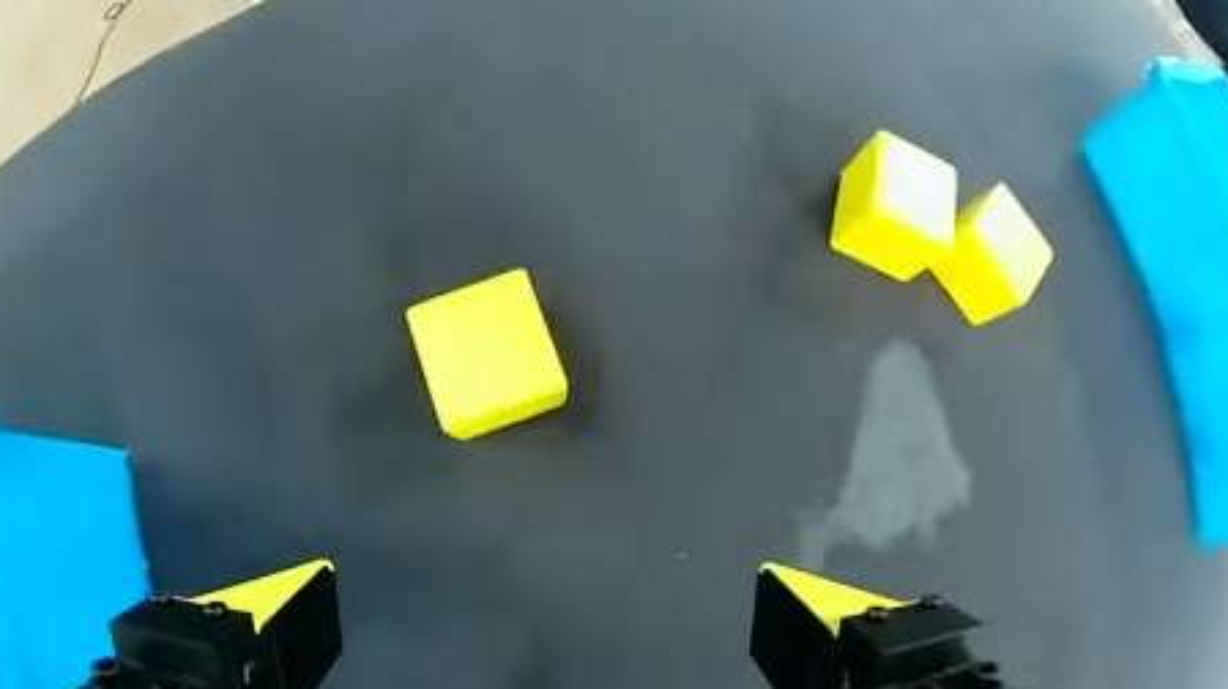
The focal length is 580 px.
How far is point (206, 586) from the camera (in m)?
0.146
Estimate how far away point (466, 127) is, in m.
0.175
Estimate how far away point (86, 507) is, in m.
0.123
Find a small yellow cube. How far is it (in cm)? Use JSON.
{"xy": [482, 351], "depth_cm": 12.9}
